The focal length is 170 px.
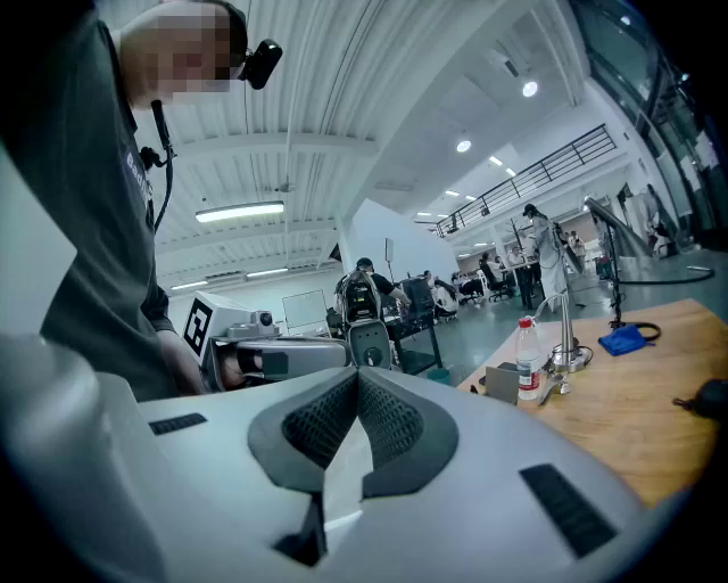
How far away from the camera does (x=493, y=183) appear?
450.8 centimetres

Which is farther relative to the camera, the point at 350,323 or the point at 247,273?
the point at 247,273

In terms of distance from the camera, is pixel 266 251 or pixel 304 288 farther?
pixel 304 288

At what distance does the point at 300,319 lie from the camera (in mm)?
5292

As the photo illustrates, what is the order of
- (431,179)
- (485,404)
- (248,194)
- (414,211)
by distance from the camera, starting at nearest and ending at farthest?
(485,404) < (248,194) < (431,179) < (414,211)

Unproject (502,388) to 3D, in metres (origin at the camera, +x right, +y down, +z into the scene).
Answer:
(0.380, 0.277, 0.358)

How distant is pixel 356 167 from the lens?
7.286ft

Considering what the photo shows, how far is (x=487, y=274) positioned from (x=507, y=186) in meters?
3.33

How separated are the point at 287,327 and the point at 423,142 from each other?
604.6 cm

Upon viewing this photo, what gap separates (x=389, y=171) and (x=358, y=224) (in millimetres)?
1798

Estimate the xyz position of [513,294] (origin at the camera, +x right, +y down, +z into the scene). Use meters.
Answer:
(4.341, 0.180, 4.081)

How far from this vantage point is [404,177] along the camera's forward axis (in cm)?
412.6

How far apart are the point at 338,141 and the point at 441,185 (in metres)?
3.60

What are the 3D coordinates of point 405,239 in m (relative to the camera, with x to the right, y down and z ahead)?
(1.055, -1.239, 4.239)

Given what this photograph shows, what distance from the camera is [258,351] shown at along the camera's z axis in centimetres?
14.5

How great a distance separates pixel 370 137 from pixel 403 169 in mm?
2462

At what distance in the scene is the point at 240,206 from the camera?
1.92m

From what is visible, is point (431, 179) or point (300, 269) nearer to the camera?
point (431, 179)

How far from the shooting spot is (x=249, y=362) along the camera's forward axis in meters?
0.15

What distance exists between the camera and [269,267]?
4.80 m

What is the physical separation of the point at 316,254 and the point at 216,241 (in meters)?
2.67

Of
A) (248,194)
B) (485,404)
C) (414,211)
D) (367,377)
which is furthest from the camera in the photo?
(414,211)

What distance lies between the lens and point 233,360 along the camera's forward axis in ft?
0.47
